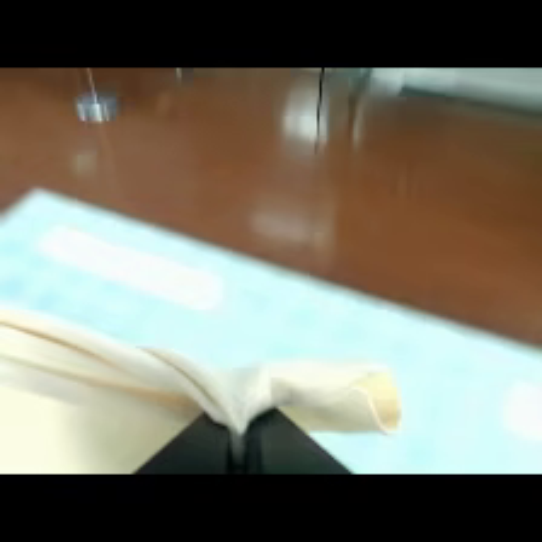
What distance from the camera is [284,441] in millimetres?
150

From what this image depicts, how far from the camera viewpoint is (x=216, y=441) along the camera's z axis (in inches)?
5.94
